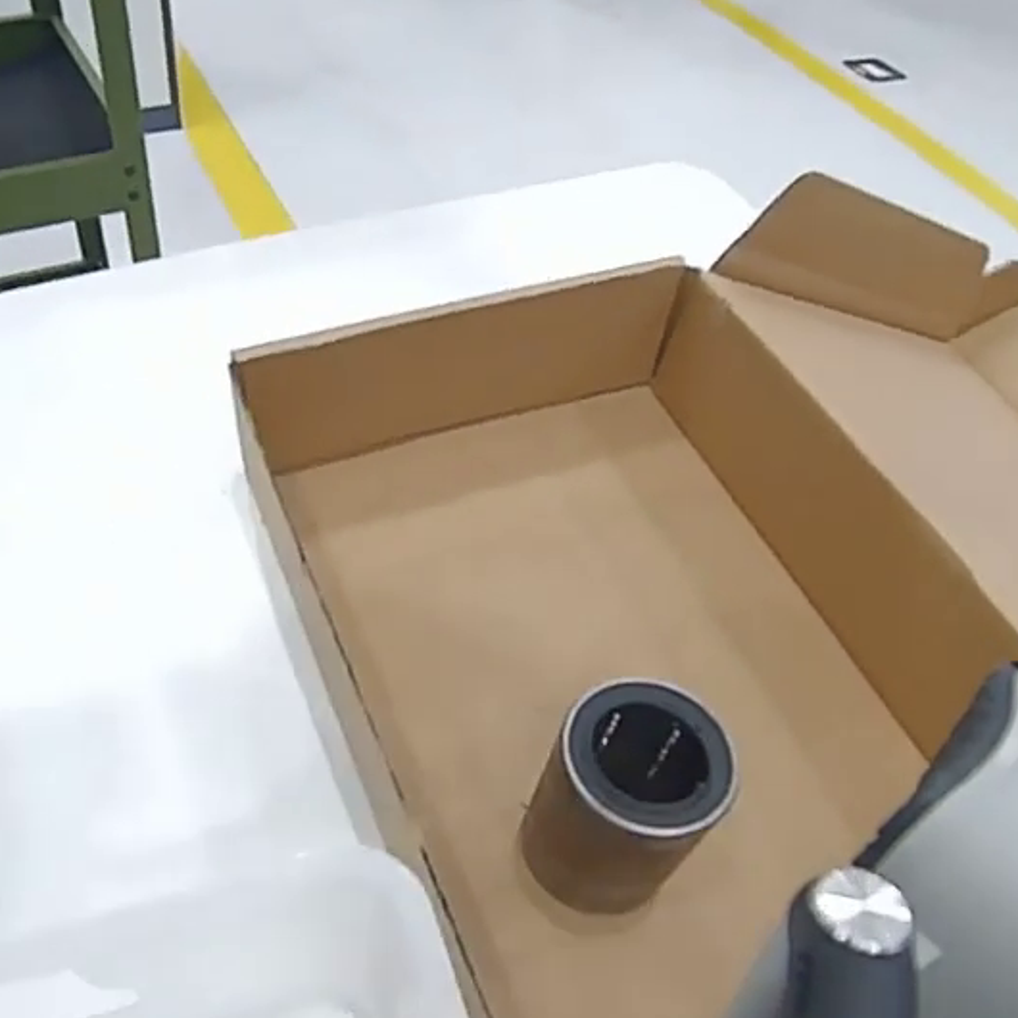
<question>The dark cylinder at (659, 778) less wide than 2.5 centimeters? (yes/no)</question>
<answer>No.</answer>
